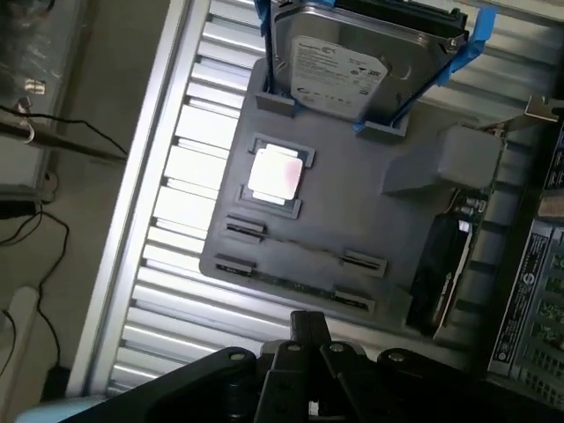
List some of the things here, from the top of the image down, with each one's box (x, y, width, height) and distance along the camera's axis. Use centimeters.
silver hard drive: [271, 0, 197, 124], 20.7 cm
gray plastic block: [200, 61, 268, 269], 29.8 cm
gray plastic block: [255, 91, 40, 26], 28.9 cm
gray plastic block: [357, 115, 52, 27], 28.6 cm
gray plastic block: [382, 125, 119, 69], 18.0 cm
gray plastic block: [485, 190, 35, 36], 32.4 cm
gray plastic block: [471, 230, 34, 35], 32.5 cm
gray plastic block: [454, 270, 41, 36], 32.6 cm
gray plastic block: [447, 308, 35, 21], 32.8 cm

